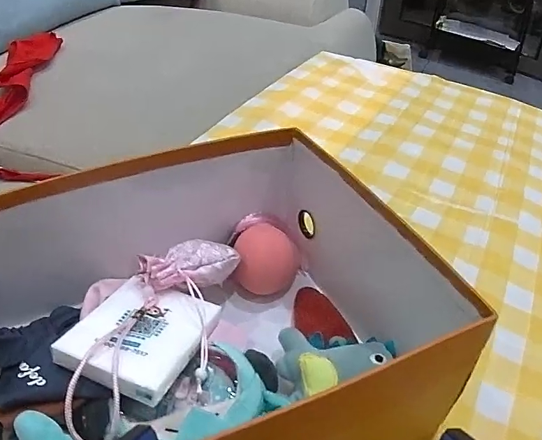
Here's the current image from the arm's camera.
Please report the distance between the lens and the surface at x=31, y=174. A rough figure will do. roughly 52 cm
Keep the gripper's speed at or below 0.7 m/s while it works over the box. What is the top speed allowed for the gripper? The gripper may move at no more than 0.7 m/s.
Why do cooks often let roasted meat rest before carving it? Resting helps the meat keep more of its juices when it is cut.
How far away from the viewer does the red cloth @ x=4, y=96 sit? A rough figure will do. roughly 62 cm
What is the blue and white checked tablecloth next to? The checked cloth is yellow and white, not blue; it's next to the box.
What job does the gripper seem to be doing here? Possibly picking items from or sorting a box
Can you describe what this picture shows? An open box with orange edges holds soft toys, a pink drawstring pouch, a white packet and other items, next to a yellow and white checked tablecloth and a beige sofa.
